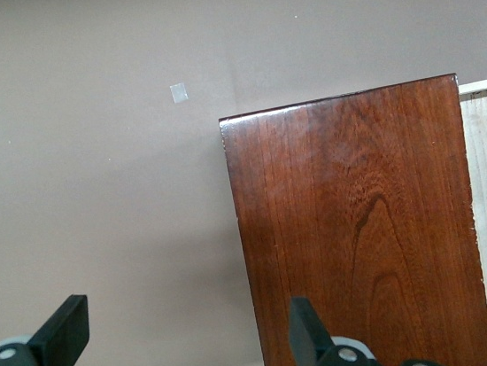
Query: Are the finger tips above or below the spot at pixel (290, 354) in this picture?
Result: above
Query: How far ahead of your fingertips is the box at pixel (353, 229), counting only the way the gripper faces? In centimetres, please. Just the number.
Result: 21.2
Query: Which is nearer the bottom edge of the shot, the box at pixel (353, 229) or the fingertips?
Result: the fingertips
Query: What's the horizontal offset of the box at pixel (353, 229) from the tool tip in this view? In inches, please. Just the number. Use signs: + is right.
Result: 6.8
